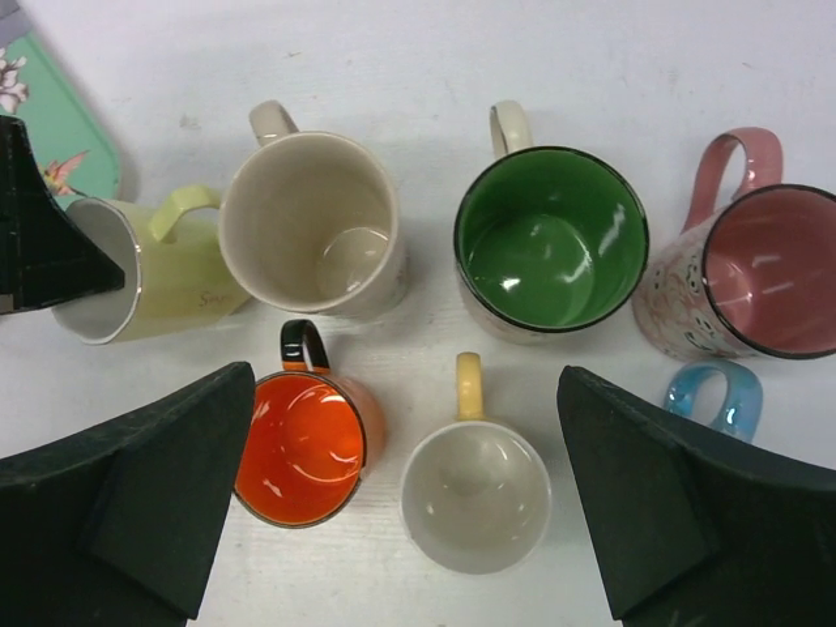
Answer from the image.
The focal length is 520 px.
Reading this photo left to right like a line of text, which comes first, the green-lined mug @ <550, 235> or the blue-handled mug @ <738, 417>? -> the green-lined mug
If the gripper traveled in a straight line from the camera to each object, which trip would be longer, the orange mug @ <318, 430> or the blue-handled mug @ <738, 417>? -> the orange mug
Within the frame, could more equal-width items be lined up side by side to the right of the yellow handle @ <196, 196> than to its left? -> yes
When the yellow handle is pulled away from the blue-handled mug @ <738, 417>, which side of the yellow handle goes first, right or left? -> left
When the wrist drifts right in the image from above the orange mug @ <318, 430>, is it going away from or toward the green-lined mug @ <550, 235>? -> toward
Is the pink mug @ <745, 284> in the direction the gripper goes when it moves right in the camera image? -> yes
